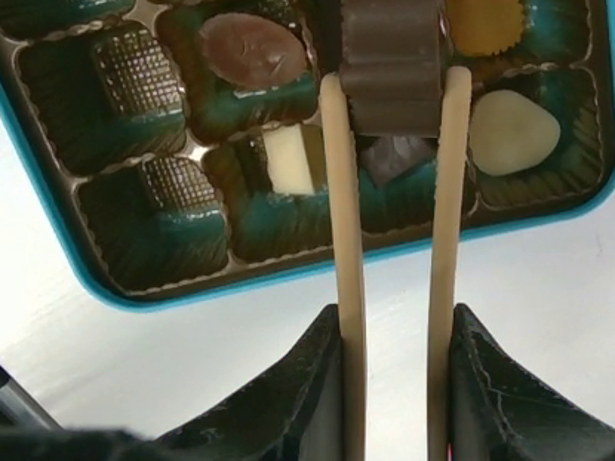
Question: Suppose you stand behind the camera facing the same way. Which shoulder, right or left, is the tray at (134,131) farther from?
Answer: right

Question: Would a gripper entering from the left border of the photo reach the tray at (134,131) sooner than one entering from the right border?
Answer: yes

